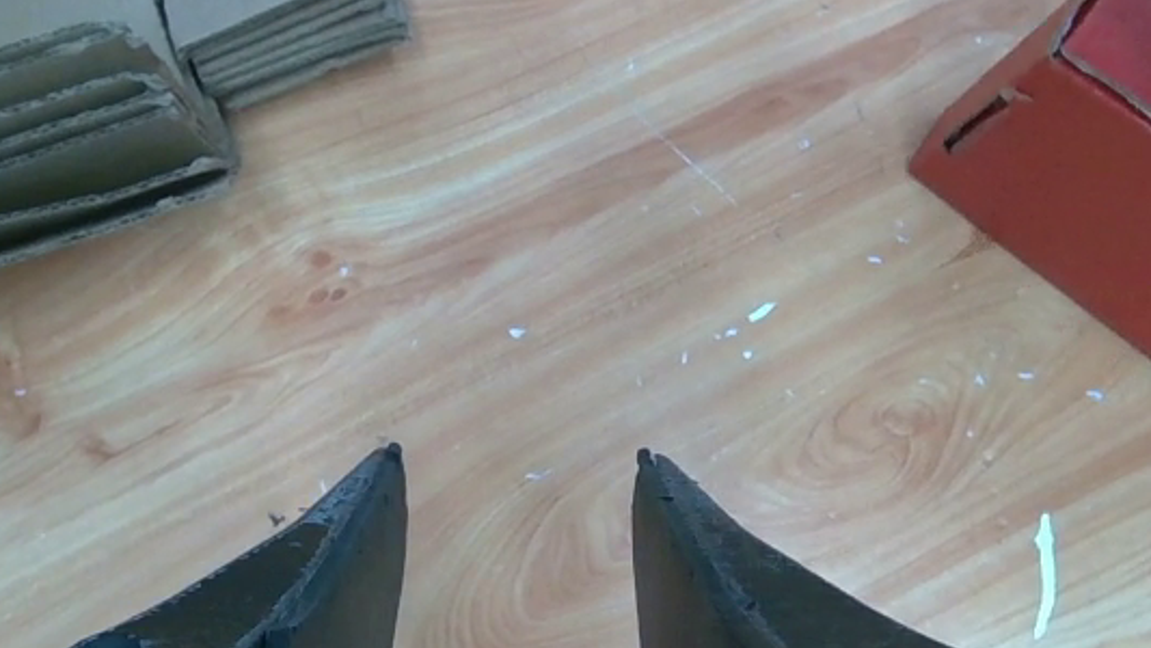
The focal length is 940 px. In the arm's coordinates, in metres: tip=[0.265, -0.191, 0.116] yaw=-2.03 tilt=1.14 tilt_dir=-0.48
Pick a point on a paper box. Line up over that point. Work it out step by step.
Paper box: at (1149, 171)
Where the gripper would land: (505, 524)
Offset right in the picture ≈ 0.142 m
Offset up in the picture ≈ 0.074 m
Picture right, in the arm's axes = (cos(yaw), sin(yaw)) = (cos(-2.03), sin(-2.03)) = (-0.443, -0.896)
Picture up, in the arm's axes = (-sin(yaw), cos(yaw)) = (0.896, -0.443)
Move = offset right × picture right + offset up × picture up = 0.142 × (-0.443, -0.896) + 0.074 × (0.896, -0.443) = (0.003, -0.160) m
New position = tip + move = (0.265, -0.191) + (0.003, -0.160) = (0.268, -0.351) m
Length of the move = √(0.003² + (-0.160)²) = 0.160 m
Lined up before moving (within 0.02 m)? 0.160 ≥ 0.02, so no
